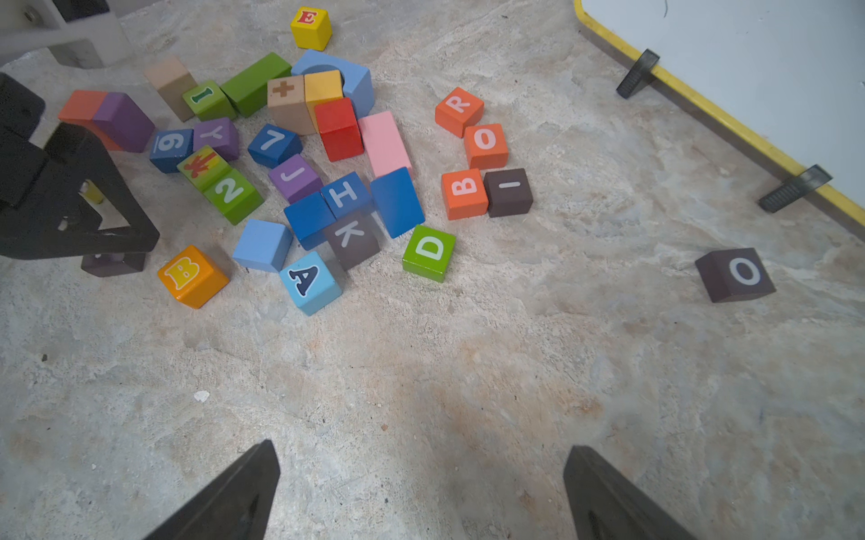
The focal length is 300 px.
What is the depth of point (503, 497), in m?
0.172
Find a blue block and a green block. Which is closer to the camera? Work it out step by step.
Blue block: at (394, 195), depth: about 22.2 cm
Green block: at (244, 88), depth: about 27.4 cm
Comparison: 22.2 < 27.4
Closer: blue block
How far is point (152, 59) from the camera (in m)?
0.322
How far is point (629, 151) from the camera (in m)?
0.258
